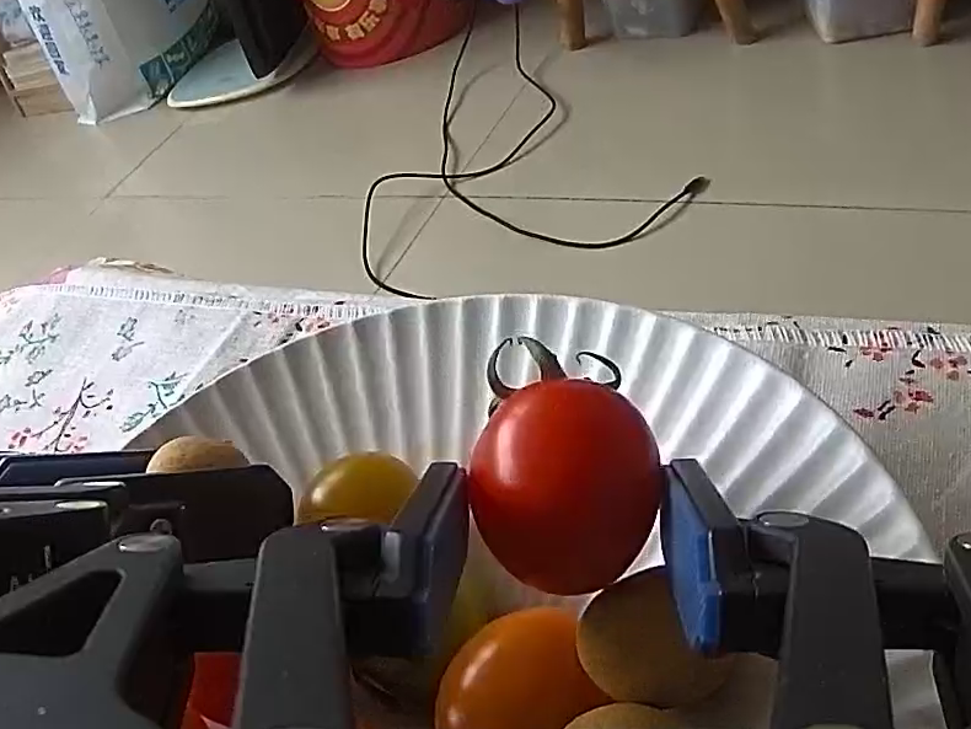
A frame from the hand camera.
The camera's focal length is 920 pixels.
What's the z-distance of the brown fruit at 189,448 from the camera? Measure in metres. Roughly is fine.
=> 0.18 m
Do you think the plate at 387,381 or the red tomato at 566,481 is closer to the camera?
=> the red tomato
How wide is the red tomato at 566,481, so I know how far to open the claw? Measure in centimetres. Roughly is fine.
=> 3 cm
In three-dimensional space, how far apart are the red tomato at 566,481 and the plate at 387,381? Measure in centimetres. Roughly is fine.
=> 10 cm
